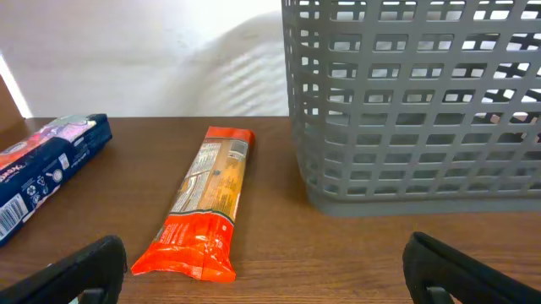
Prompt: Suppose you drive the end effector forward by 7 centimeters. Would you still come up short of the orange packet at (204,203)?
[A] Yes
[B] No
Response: [A] Yes

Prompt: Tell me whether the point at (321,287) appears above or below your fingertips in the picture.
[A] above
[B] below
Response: [B] below

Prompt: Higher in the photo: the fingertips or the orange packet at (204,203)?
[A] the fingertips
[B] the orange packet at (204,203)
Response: [B] the orange packet at (204,203)

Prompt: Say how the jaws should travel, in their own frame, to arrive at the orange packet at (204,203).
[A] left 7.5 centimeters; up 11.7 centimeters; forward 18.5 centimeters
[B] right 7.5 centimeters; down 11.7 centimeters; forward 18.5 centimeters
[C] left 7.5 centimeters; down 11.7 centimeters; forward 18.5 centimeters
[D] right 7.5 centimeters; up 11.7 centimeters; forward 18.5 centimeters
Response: [C] left 7.5 centimeters; down 11.7 centimeters; forward 18.5 centimeters

